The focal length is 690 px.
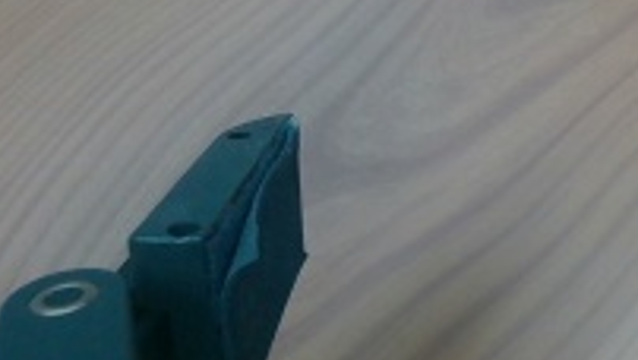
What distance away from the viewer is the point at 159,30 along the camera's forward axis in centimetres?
18.4

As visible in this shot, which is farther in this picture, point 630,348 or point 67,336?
point 630,348

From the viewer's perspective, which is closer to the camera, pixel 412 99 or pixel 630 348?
pixel 630 348

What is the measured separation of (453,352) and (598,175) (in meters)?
0.06

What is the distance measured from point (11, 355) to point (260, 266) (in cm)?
2.9

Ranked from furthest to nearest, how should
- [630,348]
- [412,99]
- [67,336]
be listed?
[412,99], [630,348], [67,336]

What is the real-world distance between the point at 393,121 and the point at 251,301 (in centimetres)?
9.5

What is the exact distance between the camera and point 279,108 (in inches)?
6.86

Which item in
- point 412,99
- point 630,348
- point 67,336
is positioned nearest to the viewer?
point 67,336

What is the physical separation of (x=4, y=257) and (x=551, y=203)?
5.04 inches

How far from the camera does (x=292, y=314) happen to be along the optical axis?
0.16 m

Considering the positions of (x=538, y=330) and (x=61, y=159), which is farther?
(x=61, y=159)

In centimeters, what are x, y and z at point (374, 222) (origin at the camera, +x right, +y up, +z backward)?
(1.4, -1.0, -16.4)

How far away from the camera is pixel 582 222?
0.16 meters

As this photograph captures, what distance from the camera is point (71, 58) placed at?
184 mm

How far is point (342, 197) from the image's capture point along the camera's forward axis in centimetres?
16.6

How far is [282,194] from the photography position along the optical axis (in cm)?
9.5

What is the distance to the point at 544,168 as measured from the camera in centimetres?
16.3

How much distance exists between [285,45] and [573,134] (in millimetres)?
77

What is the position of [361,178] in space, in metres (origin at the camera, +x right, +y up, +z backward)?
(0.011, 0.001, -0.167)

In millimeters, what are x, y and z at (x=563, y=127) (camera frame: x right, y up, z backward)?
(62, 13, -166)

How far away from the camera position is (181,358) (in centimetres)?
7.7
